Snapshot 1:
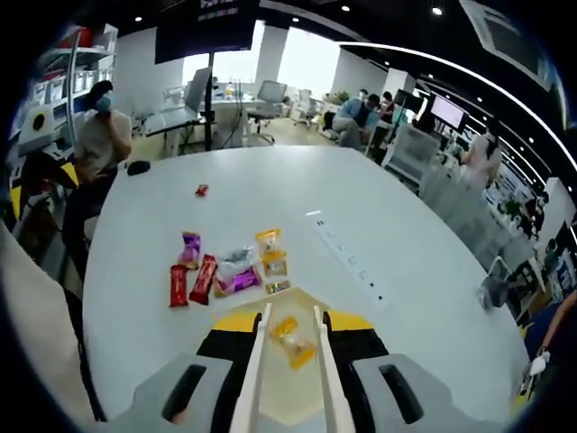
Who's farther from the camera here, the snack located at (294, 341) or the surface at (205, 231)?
The surface at (205, 231).
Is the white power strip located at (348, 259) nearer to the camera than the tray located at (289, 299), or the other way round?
The tray.
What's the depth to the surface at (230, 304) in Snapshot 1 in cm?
About 28.5 centimeters.
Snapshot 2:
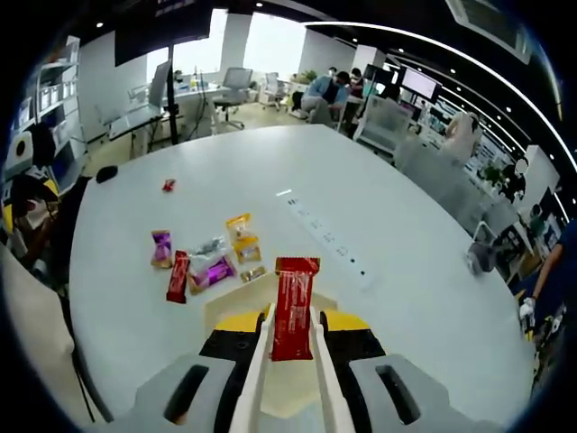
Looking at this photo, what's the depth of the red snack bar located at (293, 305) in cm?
About 13.2 centimeters.
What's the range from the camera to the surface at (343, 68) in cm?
About 434.4 centimeters.
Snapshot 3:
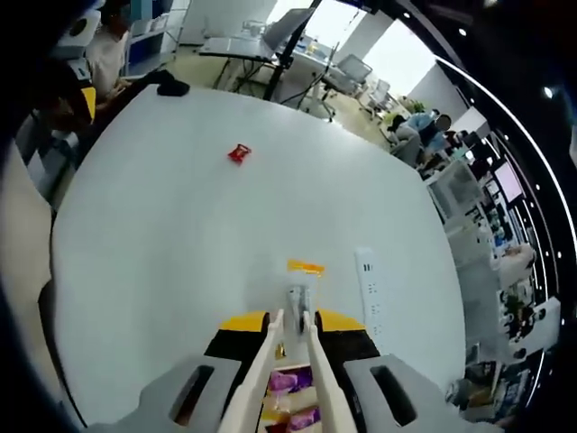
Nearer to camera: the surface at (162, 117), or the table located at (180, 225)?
The table located at (180, 225).
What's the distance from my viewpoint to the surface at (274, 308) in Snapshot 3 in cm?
About 24.2 centimeters.
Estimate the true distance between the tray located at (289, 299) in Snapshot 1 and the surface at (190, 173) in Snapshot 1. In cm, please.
About 49.3 centimeters.
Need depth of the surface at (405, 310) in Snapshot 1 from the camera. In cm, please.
About 32.5 centimeters.
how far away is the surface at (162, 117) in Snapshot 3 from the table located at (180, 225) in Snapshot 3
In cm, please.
About 28.2 centimeters.
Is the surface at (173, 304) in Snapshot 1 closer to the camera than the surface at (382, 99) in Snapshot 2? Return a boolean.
True
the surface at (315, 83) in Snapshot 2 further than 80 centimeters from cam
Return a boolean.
True
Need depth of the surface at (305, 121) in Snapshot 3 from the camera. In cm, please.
About 51.6 centimeters.
